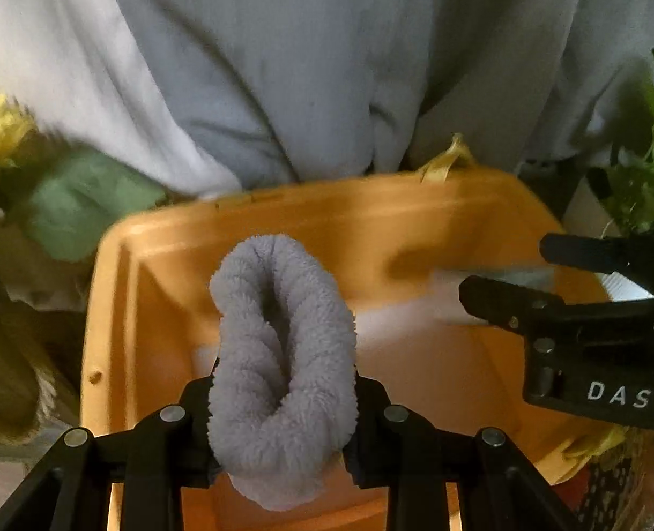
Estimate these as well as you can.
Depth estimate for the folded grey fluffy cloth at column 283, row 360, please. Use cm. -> About 9.1 centimeters.
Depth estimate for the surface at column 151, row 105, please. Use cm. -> About 21.3 centimeters.
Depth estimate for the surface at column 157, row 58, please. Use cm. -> About 19.4 centimeters.
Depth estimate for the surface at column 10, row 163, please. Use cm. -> About 10.4 centimeters.
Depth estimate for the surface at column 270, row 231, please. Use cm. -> About 18.9 centimeters.
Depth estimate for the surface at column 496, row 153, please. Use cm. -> About 23.7 centimeters.
